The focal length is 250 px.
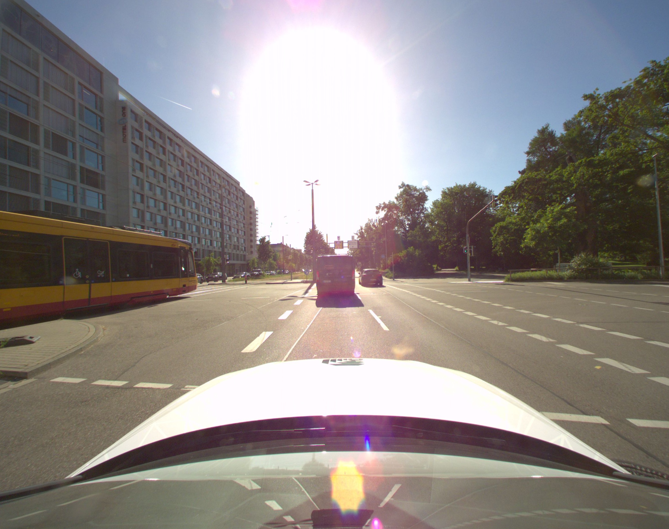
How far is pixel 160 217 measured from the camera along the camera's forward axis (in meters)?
49.9

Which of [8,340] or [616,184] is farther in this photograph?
[616,184]

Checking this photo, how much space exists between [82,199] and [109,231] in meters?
40.3

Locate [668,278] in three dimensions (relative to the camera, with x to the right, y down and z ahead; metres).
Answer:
(21.23, 1.00, 16.13)

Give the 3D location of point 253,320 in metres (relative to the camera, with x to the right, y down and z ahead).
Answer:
(-2.46, 1.64, 7.18)

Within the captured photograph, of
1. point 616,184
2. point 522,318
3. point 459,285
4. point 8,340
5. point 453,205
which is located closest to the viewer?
point 8,340

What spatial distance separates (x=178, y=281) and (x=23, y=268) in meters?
6.31

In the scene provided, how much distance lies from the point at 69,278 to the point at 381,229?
44060mm

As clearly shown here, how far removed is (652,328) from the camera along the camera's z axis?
5500 mm

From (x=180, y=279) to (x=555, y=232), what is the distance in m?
27.1

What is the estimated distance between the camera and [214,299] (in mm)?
12657

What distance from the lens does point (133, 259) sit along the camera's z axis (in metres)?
10.7

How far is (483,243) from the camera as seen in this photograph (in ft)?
163

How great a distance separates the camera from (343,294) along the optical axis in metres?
13.5

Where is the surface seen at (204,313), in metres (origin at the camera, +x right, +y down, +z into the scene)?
(-4.75, 1.74, 8.83)

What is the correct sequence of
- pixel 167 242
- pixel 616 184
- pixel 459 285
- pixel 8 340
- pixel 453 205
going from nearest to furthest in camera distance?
pixel 8 340, pixel 167 242, pixel 459 285, pixel 616 184, pixel 453 205

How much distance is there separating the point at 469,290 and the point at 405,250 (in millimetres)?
22945

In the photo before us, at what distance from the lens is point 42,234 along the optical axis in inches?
302

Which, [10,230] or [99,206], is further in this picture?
[99,206]

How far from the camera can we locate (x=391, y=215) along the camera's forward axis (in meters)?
49.0

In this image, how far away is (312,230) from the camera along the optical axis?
123 ft

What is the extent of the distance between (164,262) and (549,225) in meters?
27.2

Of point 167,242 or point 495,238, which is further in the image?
point 495,238
